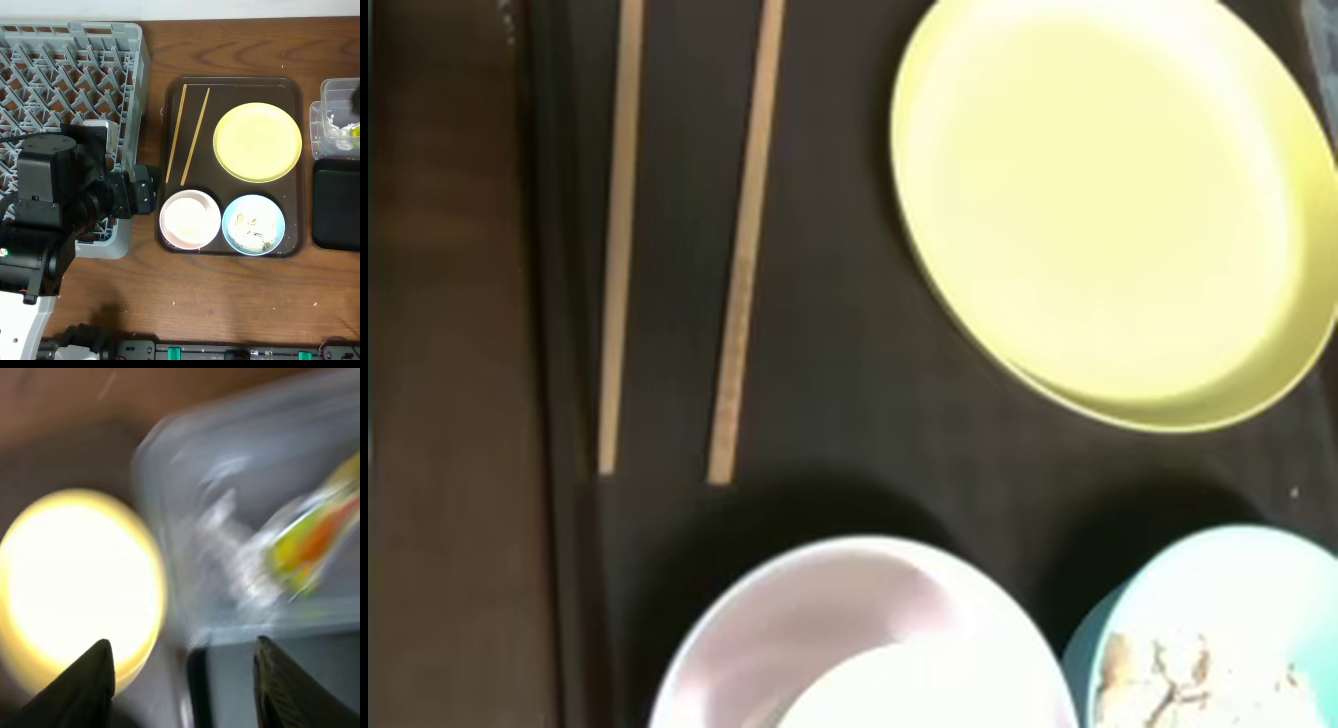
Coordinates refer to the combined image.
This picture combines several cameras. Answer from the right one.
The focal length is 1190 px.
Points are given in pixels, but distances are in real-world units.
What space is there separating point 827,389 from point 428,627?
137 millimetres

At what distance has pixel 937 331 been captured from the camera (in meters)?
0.398

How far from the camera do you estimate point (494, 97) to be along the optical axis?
1.216ft

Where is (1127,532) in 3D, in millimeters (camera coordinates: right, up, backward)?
(92, -57, -400)

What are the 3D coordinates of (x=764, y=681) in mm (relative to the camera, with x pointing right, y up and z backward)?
(-24, -86, -322)

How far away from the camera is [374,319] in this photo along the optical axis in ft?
1.120

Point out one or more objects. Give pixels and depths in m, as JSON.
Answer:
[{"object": "bowls", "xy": [727, 700], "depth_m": 0.316}]

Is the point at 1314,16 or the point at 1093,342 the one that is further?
the point at 1314,16

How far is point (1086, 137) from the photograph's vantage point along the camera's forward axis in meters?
0.436

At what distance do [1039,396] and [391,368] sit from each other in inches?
8.08

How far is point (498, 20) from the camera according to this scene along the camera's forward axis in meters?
0.378

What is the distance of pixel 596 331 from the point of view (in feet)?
1.182

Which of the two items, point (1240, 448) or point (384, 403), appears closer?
point (384, 403)

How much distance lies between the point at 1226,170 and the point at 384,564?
0.325m

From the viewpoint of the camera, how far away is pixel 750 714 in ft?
1.044

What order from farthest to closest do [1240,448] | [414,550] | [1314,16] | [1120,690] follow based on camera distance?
1. [1314,16]
2. [1240,448]
3. [1120,690]
4. [414,550]

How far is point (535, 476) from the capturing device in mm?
344

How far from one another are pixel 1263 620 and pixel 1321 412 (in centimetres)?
8.8
